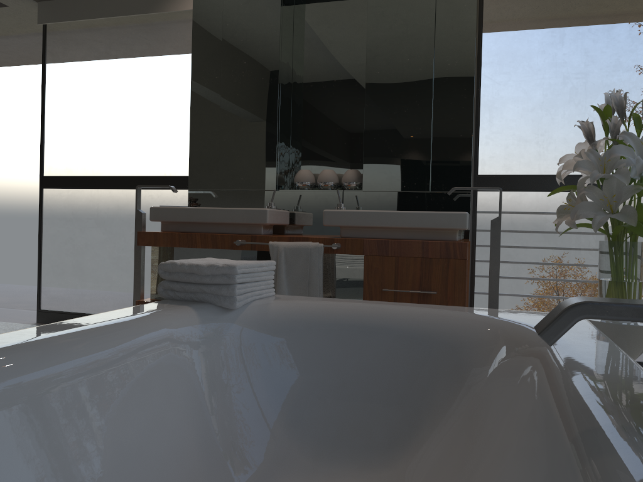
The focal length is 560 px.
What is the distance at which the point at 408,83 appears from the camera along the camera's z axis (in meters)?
3.21

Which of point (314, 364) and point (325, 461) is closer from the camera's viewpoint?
point (325, 461)

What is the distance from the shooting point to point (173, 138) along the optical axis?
6.23m

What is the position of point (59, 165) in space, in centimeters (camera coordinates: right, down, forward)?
(-312, -83, 662)

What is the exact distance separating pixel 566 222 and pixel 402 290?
1049 millimetres

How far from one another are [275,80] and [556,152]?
3186 millimetres

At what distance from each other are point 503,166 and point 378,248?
2.93m

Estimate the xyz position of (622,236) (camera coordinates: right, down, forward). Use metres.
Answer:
(1.04, 0.00, 1.93)

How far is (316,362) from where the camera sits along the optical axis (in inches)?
70.7

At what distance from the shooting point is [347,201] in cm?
334

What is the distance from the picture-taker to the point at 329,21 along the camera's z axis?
11.8ft

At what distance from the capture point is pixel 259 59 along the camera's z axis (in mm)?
3476

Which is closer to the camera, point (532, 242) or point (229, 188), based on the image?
point (229, 188)

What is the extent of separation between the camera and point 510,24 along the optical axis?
8.46m

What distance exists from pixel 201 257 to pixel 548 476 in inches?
101

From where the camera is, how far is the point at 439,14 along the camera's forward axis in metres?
3.18

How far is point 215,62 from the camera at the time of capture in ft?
11.8

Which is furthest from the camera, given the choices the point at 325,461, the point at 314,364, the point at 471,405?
the point at 314,364

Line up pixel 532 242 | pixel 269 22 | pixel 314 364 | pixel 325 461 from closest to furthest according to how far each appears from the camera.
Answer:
pixel 325 461 < pixel 314 364 < pixel 269 22 < pixel 532 242

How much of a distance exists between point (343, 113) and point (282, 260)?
120cm

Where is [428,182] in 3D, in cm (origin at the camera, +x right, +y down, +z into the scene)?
(61, -30, 318)

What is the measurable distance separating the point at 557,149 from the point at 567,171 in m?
3.73

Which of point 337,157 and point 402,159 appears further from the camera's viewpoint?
point 337,157
